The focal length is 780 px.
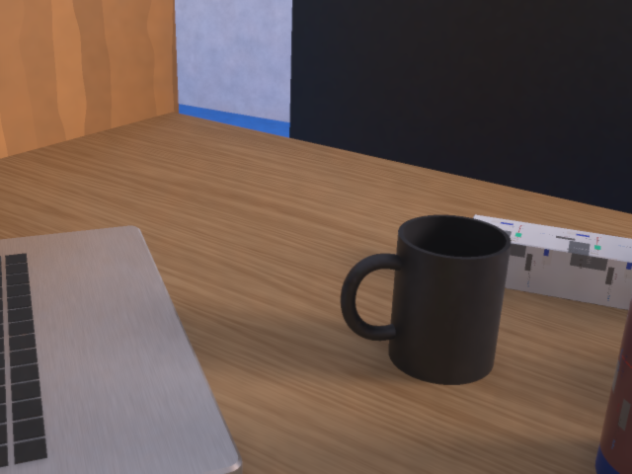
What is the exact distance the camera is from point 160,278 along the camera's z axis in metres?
0.593

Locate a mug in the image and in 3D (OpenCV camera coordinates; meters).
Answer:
(438, 297), at (0.075, 0.037, 0.472)

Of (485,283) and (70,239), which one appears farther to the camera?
(70,239)

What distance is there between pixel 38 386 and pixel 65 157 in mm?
490

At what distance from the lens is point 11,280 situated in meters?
0.579

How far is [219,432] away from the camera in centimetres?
42.5

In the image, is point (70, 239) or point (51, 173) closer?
point (70, 239)

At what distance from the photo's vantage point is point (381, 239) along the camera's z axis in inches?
27.82

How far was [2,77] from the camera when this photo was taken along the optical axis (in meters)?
0.860

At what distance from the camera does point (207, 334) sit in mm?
543

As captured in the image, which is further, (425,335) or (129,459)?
(425,335)

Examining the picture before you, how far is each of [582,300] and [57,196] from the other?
506 millimetres

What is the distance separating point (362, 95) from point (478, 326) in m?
0.854

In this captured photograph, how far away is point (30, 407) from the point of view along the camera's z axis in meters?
0.438

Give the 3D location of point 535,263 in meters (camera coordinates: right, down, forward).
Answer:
(0.172, 0.020, 0.607)

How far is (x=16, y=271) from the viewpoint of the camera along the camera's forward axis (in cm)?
59.4

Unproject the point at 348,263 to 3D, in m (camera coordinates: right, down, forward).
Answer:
(0.027, 0.022, 0.658)

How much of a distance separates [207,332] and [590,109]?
0.752m
